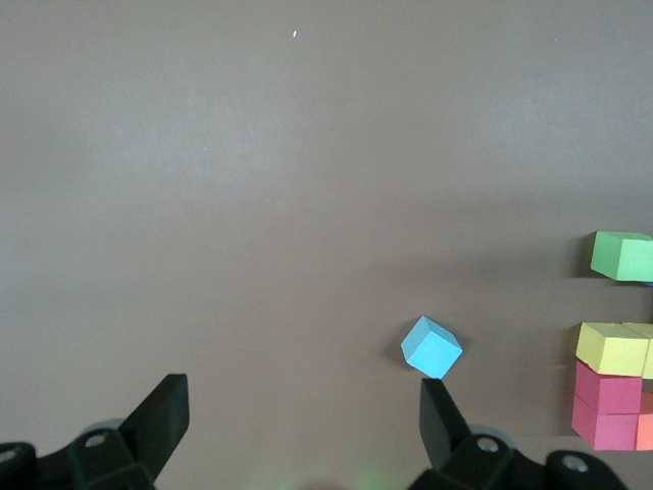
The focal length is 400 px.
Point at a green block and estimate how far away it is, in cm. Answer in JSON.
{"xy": [624, 255], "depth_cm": 53.4}
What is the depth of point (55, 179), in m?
0.601
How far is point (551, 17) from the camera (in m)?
0.536
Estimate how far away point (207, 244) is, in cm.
61.5
